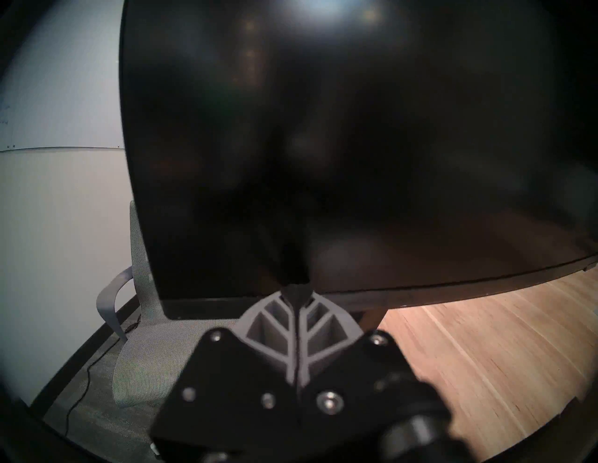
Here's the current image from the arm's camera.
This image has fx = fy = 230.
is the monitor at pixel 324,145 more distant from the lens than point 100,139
Nope
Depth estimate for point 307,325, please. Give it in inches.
3.7in
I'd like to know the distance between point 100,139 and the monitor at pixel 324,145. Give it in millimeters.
1914mm
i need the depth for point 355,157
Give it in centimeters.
9.9cm
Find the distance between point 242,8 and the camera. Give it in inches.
2.8in
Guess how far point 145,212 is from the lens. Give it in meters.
0.098m
